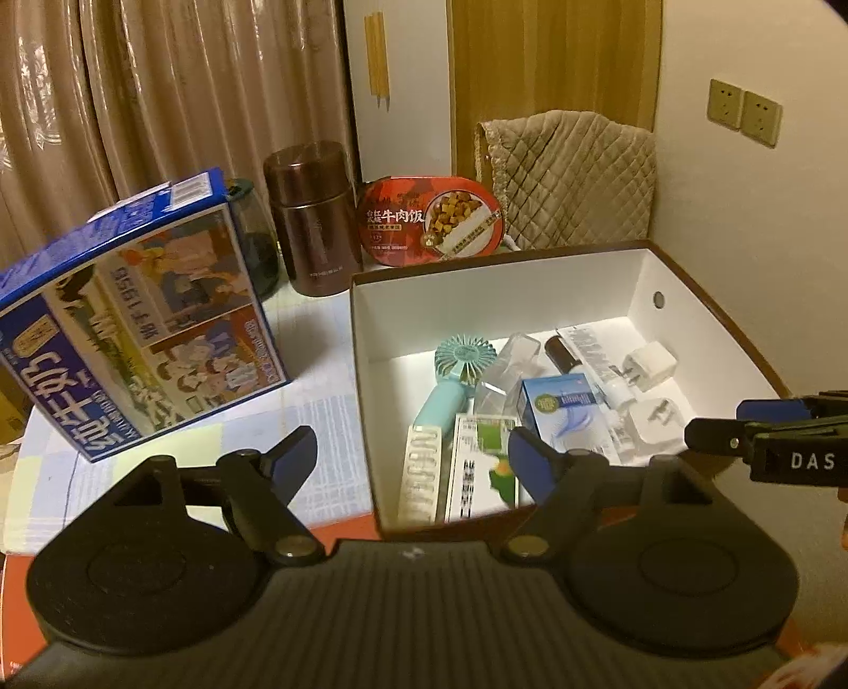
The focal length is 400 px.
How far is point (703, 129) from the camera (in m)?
0.558
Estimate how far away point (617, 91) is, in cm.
59.9
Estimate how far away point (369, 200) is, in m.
0.535
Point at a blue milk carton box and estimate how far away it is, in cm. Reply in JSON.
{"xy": [133, 328], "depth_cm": 28.7}
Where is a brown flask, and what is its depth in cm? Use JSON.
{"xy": [313, 209], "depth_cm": 46.3}
